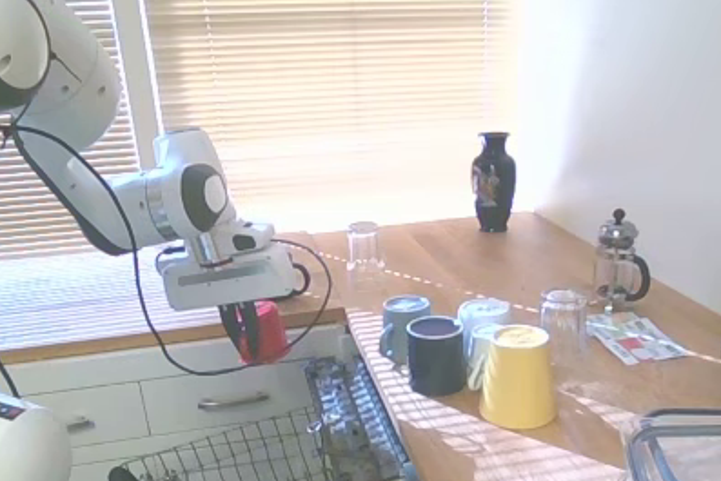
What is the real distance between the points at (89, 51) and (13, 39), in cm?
16.5
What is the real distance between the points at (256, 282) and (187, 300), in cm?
11.9
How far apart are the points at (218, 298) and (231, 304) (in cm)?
2.3
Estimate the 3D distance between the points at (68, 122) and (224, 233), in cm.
31.9
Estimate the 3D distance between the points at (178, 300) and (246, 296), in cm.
10.9
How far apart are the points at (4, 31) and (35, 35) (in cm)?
2.9
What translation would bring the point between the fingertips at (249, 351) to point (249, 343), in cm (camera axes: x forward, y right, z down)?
-2.0, 0.3, -1.2
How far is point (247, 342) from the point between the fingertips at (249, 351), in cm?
2.5
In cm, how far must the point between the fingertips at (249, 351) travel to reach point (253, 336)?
2.8
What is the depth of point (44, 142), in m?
0.724
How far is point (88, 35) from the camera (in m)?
0.663
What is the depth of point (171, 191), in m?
0.871
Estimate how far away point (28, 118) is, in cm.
68.4
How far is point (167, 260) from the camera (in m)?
1.057
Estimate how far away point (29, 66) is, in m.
0.525
